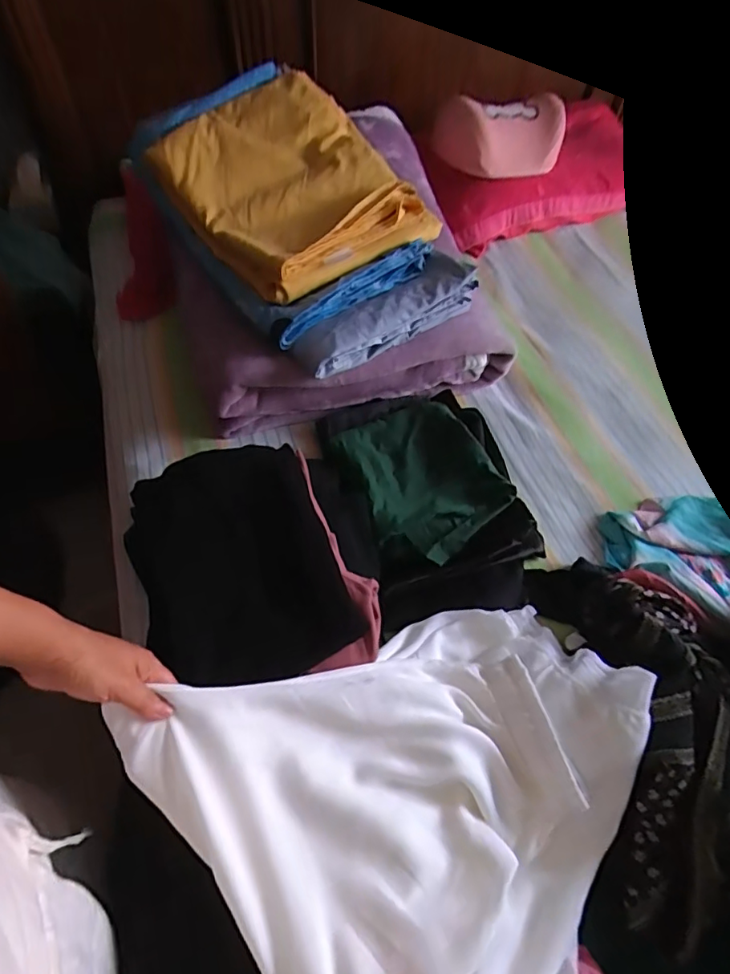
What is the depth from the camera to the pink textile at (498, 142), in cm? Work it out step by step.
Edge pixels: (430, 139), (565, 135)
Physical size parallel to the image plane ≈ 28.8 cm
Size in the image = sqrt((565 - 430)^2 + (139 - 135)^2) = 135 px
Focal length ≈ 530 px
Distance = focal length * physical size / size in the image = 530 * 28.8 / 135 = 113.1 cm
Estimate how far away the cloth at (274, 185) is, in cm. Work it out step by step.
Edge pixels: (144, 153), (440, 229)
Physical size parallel to the image plane ≈ 48.4 cm
Size in the image = sqrt((440 - 144)^2 + (229 - 153)^2) = 306 px
Distance = focal length * physical size / size in the image = 530 * 48.4 / 306 = 83.8 cm
